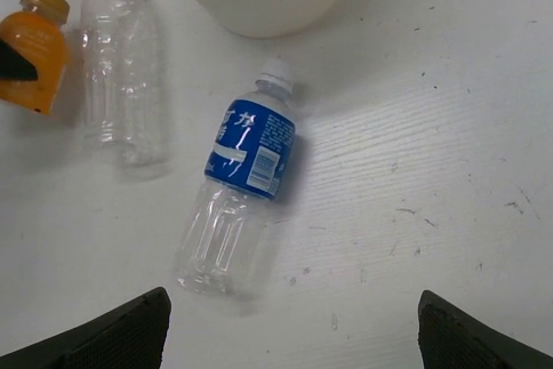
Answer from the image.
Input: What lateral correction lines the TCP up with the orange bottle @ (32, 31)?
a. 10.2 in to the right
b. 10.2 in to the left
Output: b
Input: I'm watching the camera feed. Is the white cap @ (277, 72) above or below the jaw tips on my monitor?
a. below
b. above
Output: b
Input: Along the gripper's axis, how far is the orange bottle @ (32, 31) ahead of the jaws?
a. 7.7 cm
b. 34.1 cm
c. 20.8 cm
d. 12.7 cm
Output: b
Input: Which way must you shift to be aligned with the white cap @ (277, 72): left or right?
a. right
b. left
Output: b
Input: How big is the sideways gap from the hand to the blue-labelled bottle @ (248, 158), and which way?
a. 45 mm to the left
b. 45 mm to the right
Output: a
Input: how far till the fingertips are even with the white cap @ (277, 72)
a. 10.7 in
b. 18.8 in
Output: a
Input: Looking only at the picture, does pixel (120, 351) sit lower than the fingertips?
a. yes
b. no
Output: a
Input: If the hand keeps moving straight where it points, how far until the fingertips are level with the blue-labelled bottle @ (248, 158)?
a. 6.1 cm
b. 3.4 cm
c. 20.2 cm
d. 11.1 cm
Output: c
